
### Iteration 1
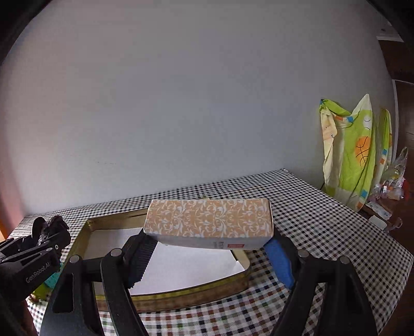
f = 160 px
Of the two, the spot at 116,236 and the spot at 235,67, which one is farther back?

The spot at 235,67

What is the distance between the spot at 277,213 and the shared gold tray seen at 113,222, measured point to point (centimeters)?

36.1 cm

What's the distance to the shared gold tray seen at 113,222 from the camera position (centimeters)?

29.2 cm

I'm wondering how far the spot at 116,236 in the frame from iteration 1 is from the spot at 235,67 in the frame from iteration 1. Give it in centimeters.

54.3 cm


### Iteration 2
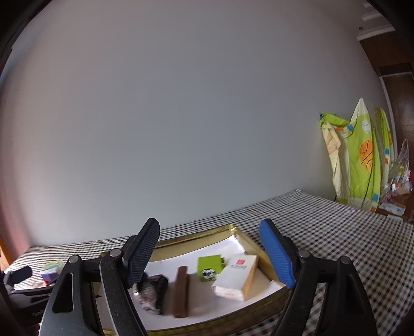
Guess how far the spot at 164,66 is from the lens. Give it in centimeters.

38.0 cm


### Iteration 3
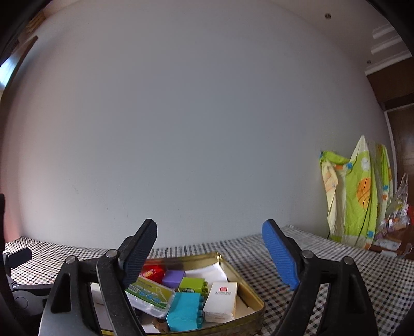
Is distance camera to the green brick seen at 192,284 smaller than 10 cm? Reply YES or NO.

NO

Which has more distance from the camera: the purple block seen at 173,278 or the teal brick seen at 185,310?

The purple block

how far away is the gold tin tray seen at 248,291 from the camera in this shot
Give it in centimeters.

18.2 cm

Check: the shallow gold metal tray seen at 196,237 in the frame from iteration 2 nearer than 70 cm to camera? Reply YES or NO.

YES

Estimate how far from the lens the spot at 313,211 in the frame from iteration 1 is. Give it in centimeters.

31.1 cm

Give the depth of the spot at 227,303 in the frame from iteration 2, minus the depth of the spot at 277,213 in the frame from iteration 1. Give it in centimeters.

-16.7 cm

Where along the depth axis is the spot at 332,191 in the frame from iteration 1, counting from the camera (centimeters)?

56.8 cm

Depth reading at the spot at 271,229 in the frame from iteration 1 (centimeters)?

8.3 cm

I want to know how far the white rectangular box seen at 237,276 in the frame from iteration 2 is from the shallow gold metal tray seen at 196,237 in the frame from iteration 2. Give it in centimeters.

13.1 cm

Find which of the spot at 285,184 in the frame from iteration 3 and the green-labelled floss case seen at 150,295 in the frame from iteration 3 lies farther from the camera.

The spot at 285,184 in the frame from iteration 3

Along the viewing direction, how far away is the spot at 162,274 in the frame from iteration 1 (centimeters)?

20.3 cm

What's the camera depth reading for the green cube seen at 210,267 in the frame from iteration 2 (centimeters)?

20.7 cm

